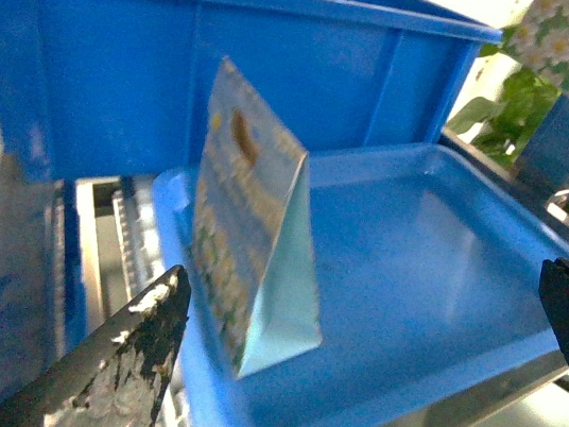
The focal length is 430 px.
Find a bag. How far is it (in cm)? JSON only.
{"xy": [253, 246], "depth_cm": 22.8}
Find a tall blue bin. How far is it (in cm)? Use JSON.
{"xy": [114, 17], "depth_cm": 29.2}
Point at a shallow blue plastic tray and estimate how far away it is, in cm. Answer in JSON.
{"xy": [430, 256], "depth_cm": 40.2}
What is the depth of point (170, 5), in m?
0.304
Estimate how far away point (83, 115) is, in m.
0.323
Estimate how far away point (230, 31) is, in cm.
33.7
